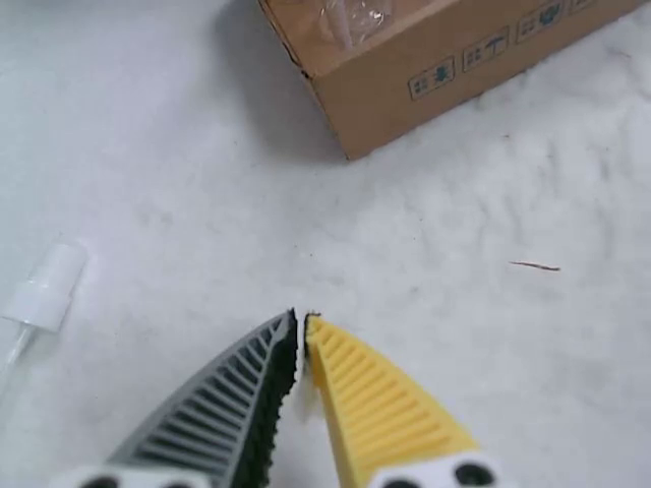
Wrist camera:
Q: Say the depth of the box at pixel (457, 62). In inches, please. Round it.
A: ~6 inches
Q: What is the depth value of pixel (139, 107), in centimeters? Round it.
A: ~25 centimeters
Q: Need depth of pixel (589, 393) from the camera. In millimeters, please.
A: ~135 millimeters
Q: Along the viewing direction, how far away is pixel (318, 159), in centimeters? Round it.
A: ~20 centimeters
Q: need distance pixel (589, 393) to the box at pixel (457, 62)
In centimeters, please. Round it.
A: ~12 centimeters
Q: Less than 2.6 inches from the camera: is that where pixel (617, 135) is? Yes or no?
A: No
